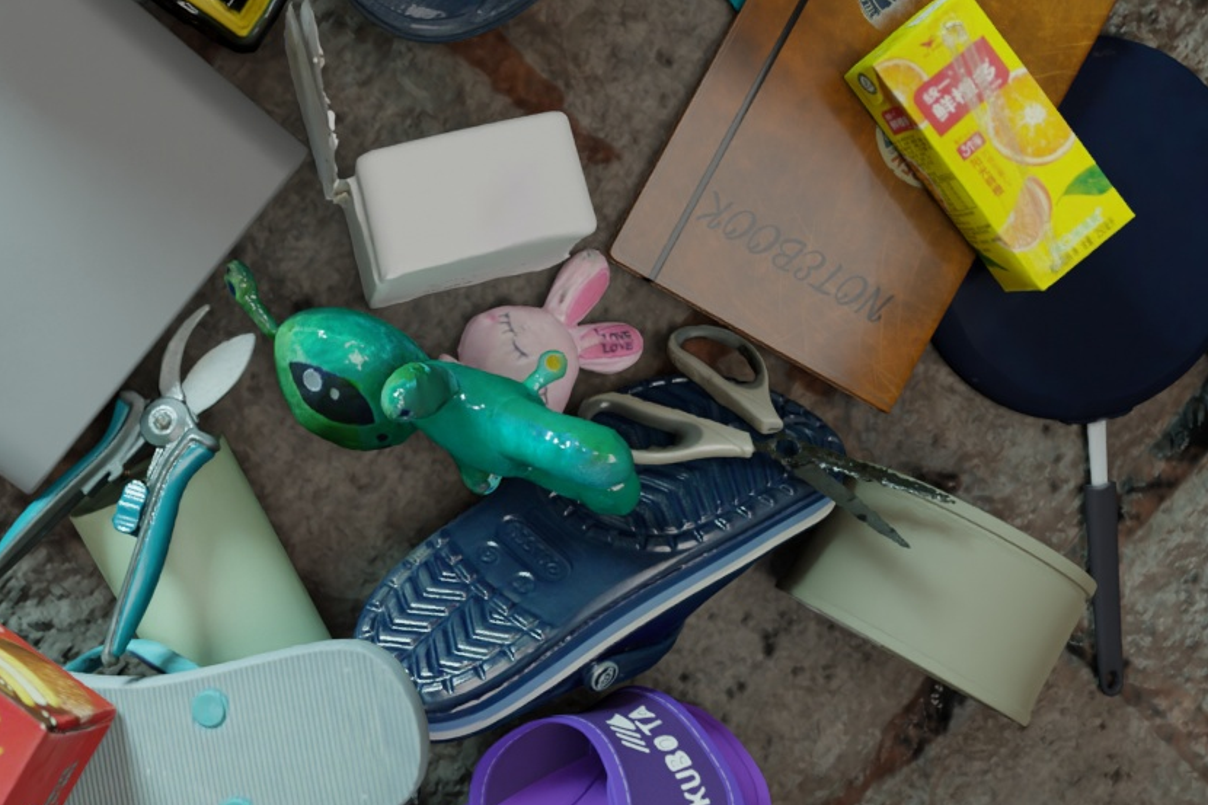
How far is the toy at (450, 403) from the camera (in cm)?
56.5
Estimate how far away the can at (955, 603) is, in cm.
64.0
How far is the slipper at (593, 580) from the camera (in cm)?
62.8
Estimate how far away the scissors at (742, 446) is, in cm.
59.9
